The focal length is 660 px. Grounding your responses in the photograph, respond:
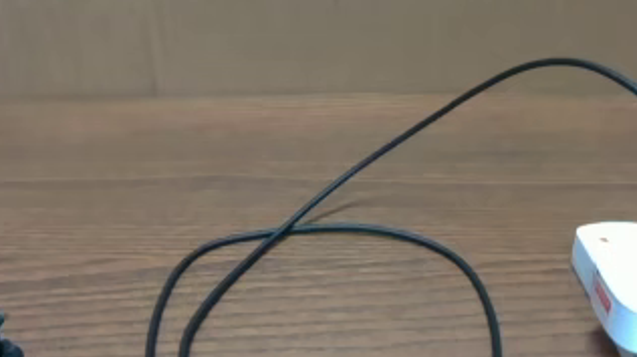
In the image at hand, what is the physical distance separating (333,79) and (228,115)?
4.28 inches

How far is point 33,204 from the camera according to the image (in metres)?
0.479

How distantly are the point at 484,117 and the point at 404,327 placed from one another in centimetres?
27.5

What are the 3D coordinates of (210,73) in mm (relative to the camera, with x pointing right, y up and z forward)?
(-105, 102, 631)

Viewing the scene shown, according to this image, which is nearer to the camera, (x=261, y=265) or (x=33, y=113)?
(x=261, y=265)

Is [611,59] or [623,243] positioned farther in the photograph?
[611,59]

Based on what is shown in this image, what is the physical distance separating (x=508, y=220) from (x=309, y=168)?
0.155m

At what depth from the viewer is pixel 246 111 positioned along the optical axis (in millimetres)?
602

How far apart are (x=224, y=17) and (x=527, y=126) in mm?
291

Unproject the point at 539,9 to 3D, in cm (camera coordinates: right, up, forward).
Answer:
(20.3, 15.5, 58.7)

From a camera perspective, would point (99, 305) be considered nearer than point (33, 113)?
Yes

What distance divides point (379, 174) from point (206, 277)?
0.164 m

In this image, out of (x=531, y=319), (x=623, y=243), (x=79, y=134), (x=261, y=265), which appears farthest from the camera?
(x=79, y=134)

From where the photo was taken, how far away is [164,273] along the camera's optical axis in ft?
1.335

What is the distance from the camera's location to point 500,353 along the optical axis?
34.5 centimetres

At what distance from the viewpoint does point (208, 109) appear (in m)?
0.609

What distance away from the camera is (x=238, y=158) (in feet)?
1.739

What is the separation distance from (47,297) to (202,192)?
0.134 meters

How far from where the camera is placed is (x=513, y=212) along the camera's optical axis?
452 mm

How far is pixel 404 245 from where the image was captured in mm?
427

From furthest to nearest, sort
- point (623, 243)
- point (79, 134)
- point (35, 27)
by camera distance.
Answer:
point (35, 27)
point (79, 134)
point (623, 243)

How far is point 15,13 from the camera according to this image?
60.8 centimetres

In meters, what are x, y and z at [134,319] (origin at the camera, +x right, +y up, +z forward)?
(-0.103, -0.078, 0.373)
